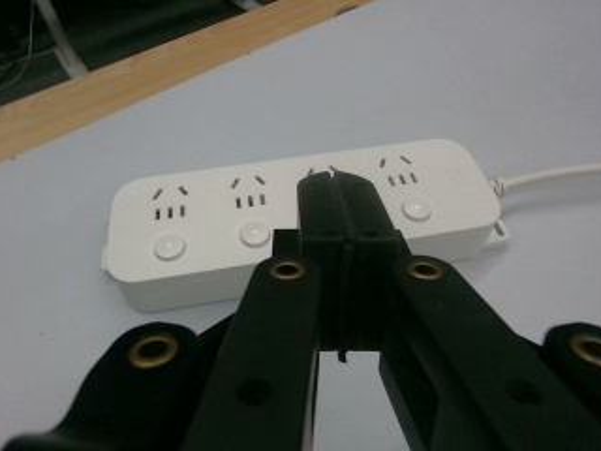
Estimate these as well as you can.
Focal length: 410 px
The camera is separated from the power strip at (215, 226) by 208mm.
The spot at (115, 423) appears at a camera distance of 50mm.
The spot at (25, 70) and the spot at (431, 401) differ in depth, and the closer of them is the spot at (431, 401).
